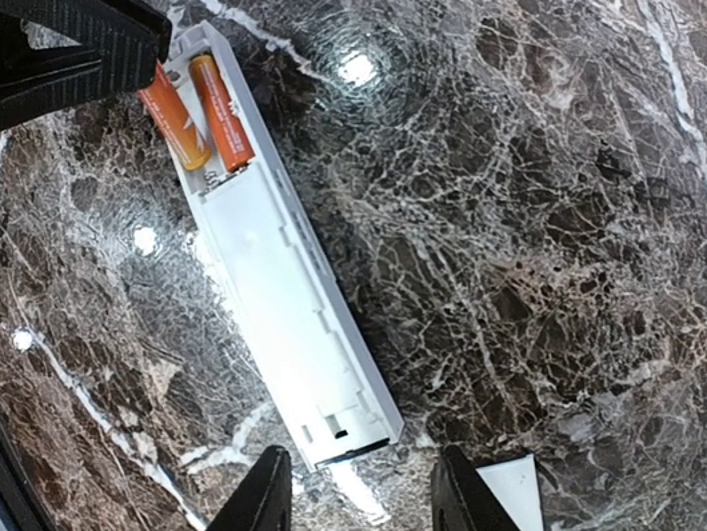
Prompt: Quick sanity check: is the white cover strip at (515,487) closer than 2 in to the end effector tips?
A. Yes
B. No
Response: B. No

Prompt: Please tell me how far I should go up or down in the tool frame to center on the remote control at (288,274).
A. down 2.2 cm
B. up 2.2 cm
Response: B. up 2.2 cm

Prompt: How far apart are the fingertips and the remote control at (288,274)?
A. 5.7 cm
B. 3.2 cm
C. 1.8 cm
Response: A. 5.7 cm

